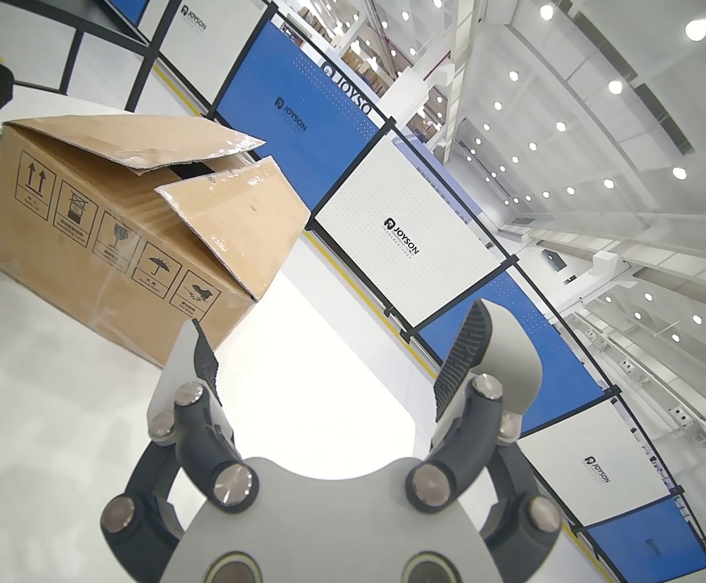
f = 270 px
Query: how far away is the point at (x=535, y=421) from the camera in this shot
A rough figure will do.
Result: about 246 centimeters
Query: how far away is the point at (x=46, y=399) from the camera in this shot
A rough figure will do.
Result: about 23 centimeters
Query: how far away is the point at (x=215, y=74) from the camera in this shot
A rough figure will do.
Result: about 245 centimeters
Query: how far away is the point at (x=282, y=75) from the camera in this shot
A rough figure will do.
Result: about 230 centimeters
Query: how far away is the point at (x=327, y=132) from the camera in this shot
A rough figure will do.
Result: about 235 centimeters
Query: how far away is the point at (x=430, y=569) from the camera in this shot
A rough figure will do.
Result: about 5 centimeters
